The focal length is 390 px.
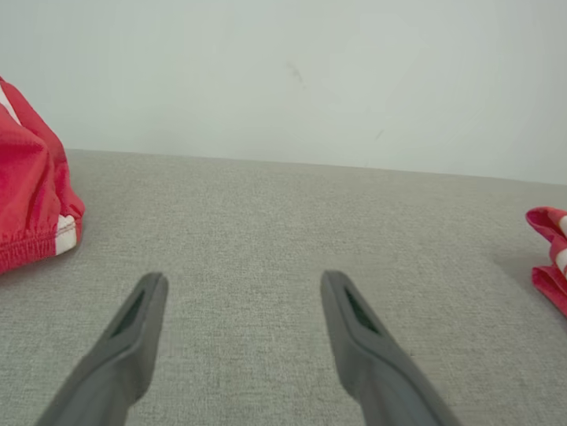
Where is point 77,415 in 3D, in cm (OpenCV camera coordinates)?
(-3.4, 3.3, 5.9)

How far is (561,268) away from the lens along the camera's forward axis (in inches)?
10.96

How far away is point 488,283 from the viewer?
11.85 inches

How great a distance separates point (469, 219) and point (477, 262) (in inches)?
2.84

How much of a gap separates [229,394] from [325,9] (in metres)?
0.560

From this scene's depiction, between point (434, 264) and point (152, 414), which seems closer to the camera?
point (152, 414)

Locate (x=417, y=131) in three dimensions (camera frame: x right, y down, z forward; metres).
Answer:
(0.229, -0.140, 0.708)

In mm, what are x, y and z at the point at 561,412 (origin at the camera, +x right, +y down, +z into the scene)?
(151, 109, 222)

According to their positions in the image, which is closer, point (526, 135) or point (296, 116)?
point (296, 116)

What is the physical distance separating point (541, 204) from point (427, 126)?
307 mm

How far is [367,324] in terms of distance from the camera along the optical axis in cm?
8.8

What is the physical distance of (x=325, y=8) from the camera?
0.584 metres

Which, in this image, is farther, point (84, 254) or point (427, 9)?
point (427, 9)

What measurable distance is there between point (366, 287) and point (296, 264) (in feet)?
0.163

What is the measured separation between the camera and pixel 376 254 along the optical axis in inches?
12.11

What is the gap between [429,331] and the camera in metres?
0.251

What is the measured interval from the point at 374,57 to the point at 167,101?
1.087ft

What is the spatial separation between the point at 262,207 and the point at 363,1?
41.2 cm

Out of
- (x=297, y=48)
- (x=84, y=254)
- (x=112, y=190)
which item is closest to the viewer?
(x=84, y=254)

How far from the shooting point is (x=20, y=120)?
26.4 cm

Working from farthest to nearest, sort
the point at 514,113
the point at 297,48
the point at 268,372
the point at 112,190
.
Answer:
1. the point at 514,113
2. the point at 297,48
3. the point at 112,190
4. the point at 268,372

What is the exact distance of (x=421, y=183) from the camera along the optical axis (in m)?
0.445

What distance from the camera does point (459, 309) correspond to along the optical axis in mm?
270
